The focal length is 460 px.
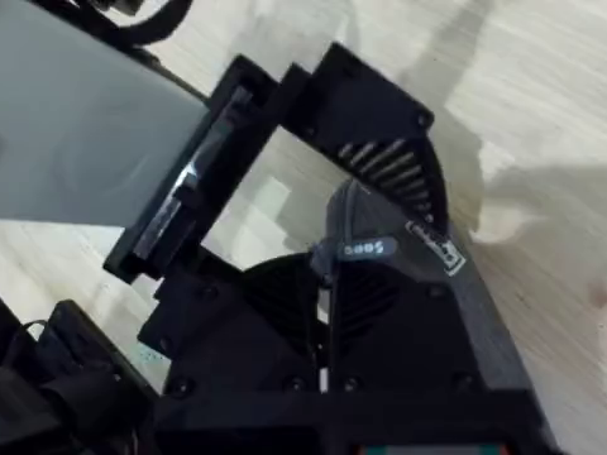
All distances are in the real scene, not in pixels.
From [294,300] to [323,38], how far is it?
235 millimetres

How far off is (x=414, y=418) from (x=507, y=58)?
0.259 m

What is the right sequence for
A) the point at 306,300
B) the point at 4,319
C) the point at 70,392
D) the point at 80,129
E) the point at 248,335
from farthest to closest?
the point at 4,319, the point at 70,392, the point at 306,300, the point at 248,335, the point at 80,129

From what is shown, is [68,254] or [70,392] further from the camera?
[68,254]

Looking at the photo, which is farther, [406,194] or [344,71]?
[406,194]

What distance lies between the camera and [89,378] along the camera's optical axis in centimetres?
40.1

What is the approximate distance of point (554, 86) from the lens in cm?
27.6

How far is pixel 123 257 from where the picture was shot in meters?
0.183

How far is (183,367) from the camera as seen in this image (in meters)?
0.141

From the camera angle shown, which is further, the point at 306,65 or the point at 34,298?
the point at 34,298

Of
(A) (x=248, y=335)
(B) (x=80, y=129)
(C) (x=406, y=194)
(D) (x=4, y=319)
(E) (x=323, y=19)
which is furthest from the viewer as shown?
(D) (x=4, y=319)

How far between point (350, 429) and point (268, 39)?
12.62 inches

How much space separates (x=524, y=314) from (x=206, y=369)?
8.87 inches

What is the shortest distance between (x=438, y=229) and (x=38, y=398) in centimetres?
31.7

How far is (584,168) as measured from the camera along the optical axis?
271 millimetres

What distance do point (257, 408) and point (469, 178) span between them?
23.4cm

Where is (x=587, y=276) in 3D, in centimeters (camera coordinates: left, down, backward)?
(-17.1, 2.9, -27.3)

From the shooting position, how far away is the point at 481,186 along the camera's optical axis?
11.67 inches

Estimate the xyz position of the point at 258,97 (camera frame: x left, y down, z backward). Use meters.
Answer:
(0.017, -0.049, -0.174)

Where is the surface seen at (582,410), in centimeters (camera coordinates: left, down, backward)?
(-17.0, 11.2, -27.8)

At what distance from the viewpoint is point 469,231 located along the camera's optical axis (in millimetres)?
301

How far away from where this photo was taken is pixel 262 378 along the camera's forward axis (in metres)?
0.135

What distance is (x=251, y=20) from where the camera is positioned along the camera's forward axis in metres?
0.363
